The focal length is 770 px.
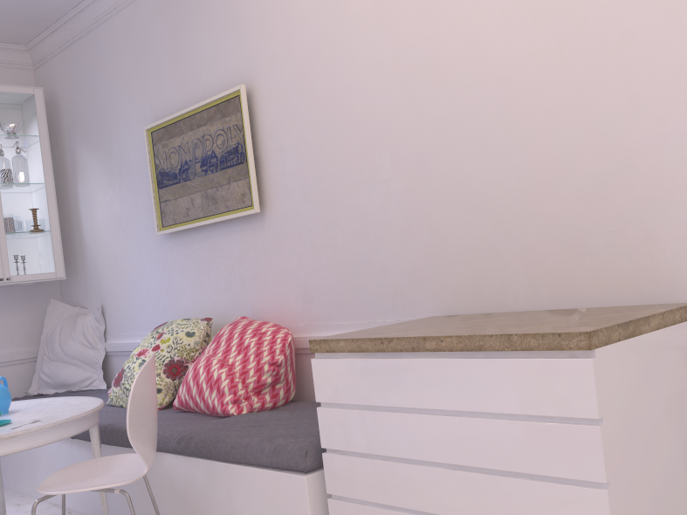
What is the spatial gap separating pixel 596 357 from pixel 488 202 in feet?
3.65

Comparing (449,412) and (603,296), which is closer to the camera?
(449,412)

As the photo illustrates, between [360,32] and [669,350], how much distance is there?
187 centimetres

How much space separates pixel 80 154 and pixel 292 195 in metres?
2.23

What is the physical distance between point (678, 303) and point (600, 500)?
2.51 ft

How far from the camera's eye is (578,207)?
261 cm

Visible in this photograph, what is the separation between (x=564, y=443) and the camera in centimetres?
191

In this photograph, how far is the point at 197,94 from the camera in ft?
13.8

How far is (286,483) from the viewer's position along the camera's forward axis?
8.73ft

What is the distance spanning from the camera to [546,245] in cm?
271

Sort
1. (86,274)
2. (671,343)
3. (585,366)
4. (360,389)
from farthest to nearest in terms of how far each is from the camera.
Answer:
(86,274) → (360,389) → (671,343) → (585,366)

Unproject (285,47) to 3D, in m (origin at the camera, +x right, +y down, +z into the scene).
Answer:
(-0.27, -0.98, 3.65)

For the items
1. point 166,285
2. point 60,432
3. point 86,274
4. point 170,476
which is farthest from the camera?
point 86,274

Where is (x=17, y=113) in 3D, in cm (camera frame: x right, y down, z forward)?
(-216, -95, 516)

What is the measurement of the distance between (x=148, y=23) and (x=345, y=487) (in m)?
3.10

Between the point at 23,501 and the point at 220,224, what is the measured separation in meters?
1.91

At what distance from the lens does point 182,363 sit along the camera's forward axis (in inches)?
155

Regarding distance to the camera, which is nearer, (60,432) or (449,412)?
(449,412)

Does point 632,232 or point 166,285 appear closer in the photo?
point 632,232

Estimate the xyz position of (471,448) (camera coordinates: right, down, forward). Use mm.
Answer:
(355, 528, 2126)

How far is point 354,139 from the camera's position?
3.36 meters

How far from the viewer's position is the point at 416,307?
3.17 m

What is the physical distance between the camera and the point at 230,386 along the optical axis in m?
3.36
